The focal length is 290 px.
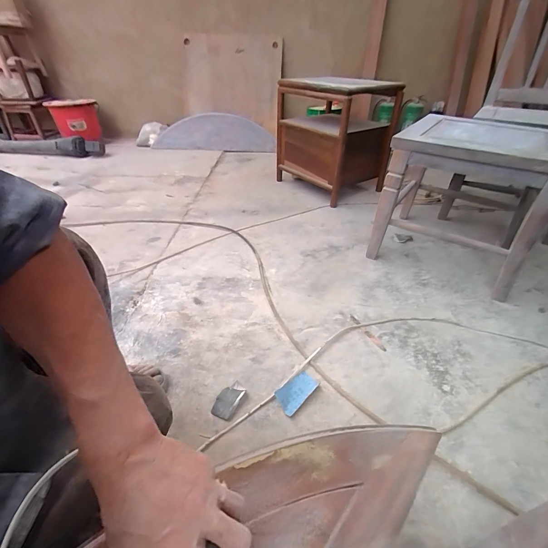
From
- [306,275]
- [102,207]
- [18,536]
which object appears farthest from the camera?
[102,207]

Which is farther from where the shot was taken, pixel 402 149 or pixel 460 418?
pixel 402 149

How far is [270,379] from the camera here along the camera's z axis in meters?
0.75

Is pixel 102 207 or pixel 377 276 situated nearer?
pixel 377 276

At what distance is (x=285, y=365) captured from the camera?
0.79 meters

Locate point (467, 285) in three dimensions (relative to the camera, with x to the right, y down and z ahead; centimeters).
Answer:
(70.1, 4.2, 106.1)

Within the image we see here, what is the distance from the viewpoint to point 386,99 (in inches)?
77.33

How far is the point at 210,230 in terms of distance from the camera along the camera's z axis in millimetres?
1395

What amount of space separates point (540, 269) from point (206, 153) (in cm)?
226.1

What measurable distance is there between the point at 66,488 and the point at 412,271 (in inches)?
44.68

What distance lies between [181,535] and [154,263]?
106.0 centimetres

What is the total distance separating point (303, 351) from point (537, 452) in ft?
1.78

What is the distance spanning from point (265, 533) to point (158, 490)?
0.20 meters

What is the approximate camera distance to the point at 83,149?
228.6 centimetres

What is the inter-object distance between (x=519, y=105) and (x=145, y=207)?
1868 mm

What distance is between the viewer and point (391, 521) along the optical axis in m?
0.38

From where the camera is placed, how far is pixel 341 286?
1.06 meters

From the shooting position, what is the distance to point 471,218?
1427 mm

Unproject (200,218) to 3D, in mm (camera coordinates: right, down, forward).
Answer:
(-376, -281, 1497)

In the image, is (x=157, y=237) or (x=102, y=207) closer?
(x=157, y=237)

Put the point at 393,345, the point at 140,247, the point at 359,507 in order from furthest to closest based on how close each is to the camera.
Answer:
the point at 140,247
the point at 393,345
the point at 359,507

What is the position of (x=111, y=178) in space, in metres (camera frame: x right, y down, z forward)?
(-1.088, -0.636, 1.964)

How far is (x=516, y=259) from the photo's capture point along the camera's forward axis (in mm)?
907
